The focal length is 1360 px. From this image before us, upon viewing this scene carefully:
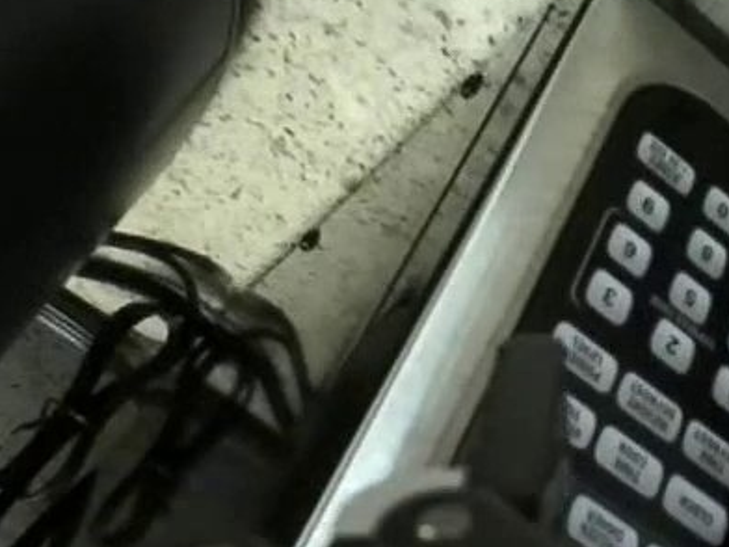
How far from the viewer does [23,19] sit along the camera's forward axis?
356 mm

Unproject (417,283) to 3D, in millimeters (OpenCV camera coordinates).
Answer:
(12, 2, 297)

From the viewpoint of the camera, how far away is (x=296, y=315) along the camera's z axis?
570mm

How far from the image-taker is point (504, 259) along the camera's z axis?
0.29 metres

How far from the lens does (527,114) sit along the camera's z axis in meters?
0.32

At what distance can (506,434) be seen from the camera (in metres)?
0.13

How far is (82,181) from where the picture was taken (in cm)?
40.2

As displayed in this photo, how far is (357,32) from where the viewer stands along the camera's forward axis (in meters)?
0.45

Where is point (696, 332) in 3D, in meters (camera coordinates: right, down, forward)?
(0.075, 0.014, 0.305)

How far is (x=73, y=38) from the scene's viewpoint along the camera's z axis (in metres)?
0.37

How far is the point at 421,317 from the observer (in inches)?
11.04

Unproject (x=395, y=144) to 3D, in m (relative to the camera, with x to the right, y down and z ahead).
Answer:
(0.012, -0.045, 0.483)
